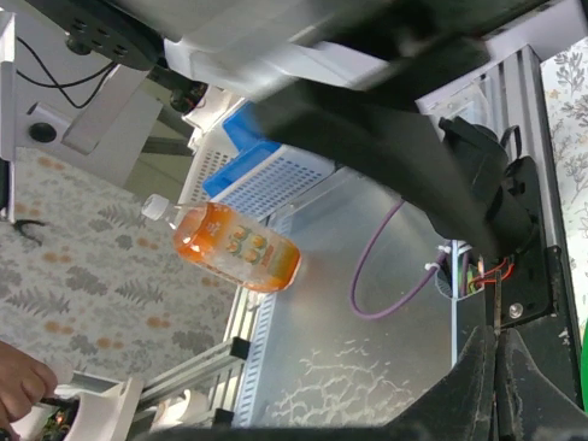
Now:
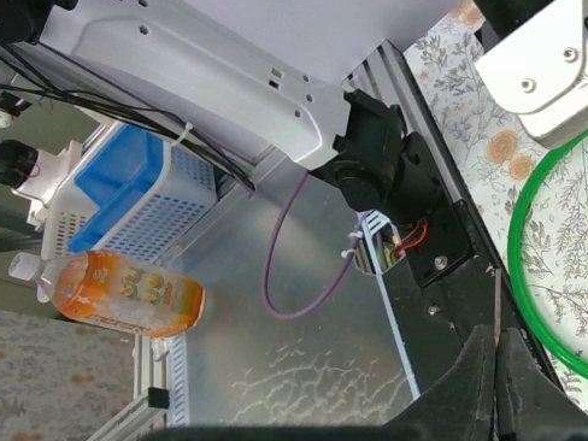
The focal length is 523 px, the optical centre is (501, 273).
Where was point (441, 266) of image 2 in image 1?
[515, 315]
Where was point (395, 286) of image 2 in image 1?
[467, 318]
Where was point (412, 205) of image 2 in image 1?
[503, 239]
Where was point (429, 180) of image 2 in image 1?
[527, 216]
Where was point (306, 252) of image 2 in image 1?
[396, 251]
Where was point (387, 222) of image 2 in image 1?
[474, 248]
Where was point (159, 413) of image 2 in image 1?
[238, 362]
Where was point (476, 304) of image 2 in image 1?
[539, 368]
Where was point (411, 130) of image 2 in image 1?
[525, 153]
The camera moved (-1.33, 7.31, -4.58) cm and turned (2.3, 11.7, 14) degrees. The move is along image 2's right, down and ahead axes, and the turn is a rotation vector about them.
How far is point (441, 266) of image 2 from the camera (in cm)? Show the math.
In image 1: (515, 315)
Lens distortion: small
Without the rotation = (515, 315) rotated by (-2.3, -11.7, -14) degrees = (421, 345)
Shift in y = 345 - 266 = 79 px
Pixels from centre = 345 - 273 = 72 px
Depth = (focal length * move down - pixels from centre * move ahead) / shift = (523 * 7.31 - 72 * (-4.58)) / 79 = (3823.13 - (-329.76)) / 79 = 4152.89 / 79 = 52.6 cm
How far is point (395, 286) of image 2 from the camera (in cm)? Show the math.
In image 1: (467, 318)
Lens distortion: small
Without the rotation = (467, 318) rotated by (-2.3, -11.7, -14) degrees = (373, 361)
Shift in y = 361 - 286 = 75 px
Pixels from centre = 361 - 273 = 88 px
Depth = (focal length * move down - pixels from centre * move ahead) / shift = (523 * 7.31 - 88 * (-4.58)) / 75 = (3823.13 - (-403.04)) / 75 = 4226.17 / 75 = 56.3 cm
